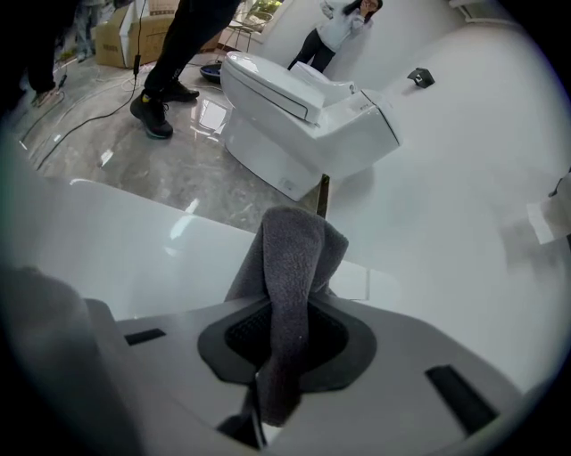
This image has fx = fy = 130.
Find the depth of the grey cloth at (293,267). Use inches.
Looks like 3.7 inches.
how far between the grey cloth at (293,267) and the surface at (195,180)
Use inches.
Around 26.2 inches, point to point.
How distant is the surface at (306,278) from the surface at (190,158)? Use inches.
Around 30.1 inches.
